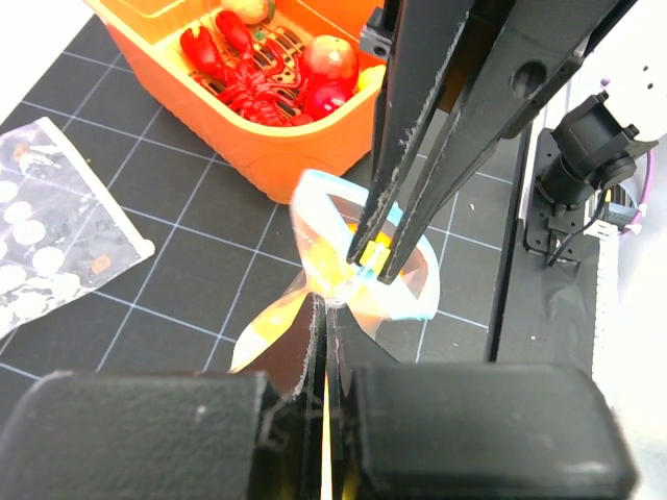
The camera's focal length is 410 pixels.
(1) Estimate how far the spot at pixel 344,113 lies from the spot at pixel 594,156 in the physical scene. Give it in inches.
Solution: roughly 10.6 in
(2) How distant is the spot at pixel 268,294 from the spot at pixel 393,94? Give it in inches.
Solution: roughly 14.9 in
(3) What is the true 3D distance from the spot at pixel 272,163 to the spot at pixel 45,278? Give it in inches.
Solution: roughly 11.6 in
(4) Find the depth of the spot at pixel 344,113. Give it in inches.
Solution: roughly 14.7 in
